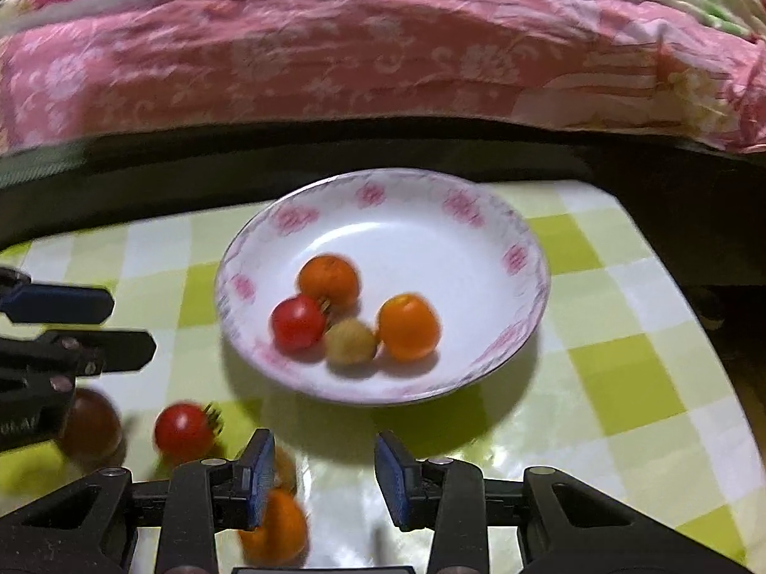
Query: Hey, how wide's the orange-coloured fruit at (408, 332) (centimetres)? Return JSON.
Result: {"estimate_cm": 3.0}
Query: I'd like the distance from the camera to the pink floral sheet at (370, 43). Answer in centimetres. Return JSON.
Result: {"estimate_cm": 28.2}
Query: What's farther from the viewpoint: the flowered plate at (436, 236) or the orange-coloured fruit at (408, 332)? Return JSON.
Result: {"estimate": "flowered plate"}
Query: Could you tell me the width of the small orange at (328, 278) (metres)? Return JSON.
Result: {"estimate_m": 0.034}
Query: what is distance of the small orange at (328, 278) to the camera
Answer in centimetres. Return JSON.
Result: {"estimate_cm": 25.0}
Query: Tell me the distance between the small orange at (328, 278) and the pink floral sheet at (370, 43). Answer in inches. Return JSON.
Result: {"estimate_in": 7.0}
